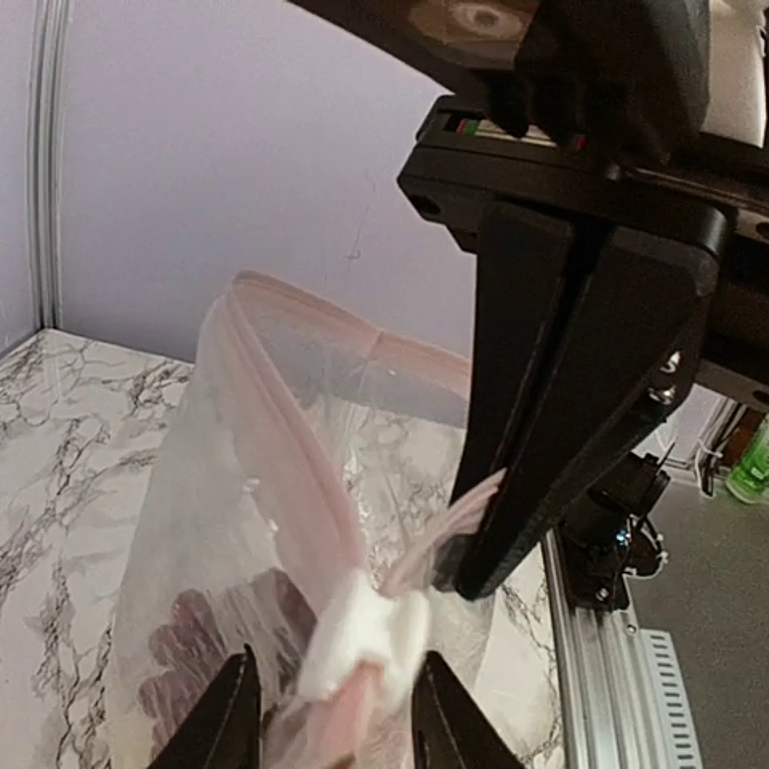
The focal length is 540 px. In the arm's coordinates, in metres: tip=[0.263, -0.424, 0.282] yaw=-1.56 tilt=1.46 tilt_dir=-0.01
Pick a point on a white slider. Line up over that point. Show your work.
White slider: pixel (361, 640)
Where the gripper would land: (335, 676)
Offset right in the image ≈ 0.002 m
Offset up in the image ≈ -0.001 m
Image right, in the arm's axes = (cos(yaw), sin(yaw)) = (cos(-1.56), sin(-1.56)) = (0.011, -1.000)
Image up, in the arm's axes = (-sin(yaw), cos(yaw)) = (1.000, 0.011)
Move = offset right × image right + offset up × image up = 0.002 × (0.011, -1.000) + (-0.001) × (1.000, 0.011) = (-0.001, -0.002) m
Goal = tip + move = (0.263, -0.424) + (-0.001, -0.002) = (0.262, -0.426) m
Distance to move = √((-0.001)² + (-0.002)²) = 0.002 m
Lined up to begin with (within 0.02 m)? 0.002 < 0.02, so yes
